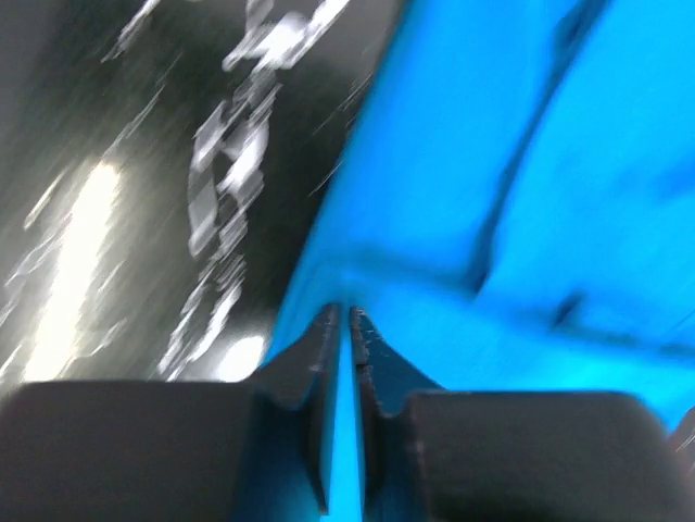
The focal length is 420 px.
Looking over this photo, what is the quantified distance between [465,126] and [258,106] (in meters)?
0.071

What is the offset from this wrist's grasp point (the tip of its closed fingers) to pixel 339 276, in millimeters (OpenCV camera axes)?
(-2, -15, 5)

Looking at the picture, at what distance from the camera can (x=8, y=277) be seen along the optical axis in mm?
133

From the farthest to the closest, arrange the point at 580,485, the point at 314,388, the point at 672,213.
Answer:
the point at 672,213, the point at 314,388, the point at 580,485

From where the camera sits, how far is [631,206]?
16.7 centimetres

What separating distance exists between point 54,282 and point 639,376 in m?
0.234

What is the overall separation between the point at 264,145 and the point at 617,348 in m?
0.168

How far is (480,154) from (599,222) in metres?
0.060

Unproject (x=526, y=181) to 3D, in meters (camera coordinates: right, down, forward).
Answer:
(0.065, -0.031, 0.155)

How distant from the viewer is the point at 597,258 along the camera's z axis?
17.1 centimetres

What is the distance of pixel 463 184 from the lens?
153 millimetres

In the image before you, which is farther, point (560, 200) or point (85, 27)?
point (560, 200)

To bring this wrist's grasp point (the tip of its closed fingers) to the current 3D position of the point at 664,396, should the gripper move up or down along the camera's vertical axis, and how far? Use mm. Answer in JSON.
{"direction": "down", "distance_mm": 40}

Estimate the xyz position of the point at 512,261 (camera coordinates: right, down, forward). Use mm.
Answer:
(63, -1, 163)

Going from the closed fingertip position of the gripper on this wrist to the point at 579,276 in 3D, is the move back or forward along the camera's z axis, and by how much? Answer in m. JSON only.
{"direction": "forward", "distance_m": 0.023}

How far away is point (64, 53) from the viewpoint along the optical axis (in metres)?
0.121

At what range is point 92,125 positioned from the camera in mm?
127

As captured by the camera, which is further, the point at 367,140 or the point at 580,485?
the point at 367,140

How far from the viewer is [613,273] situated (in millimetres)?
174

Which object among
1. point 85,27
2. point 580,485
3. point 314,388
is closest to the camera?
point 580,485

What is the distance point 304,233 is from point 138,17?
8.2 centimetres

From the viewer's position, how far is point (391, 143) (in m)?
0.145

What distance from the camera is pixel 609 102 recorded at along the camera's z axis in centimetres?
15.2

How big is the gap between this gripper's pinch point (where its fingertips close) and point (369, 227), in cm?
3.4

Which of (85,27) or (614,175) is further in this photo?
(614,175)

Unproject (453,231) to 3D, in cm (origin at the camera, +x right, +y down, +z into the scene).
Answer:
(3.9, -1.3, 15.7)

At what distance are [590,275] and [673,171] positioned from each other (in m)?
0.051
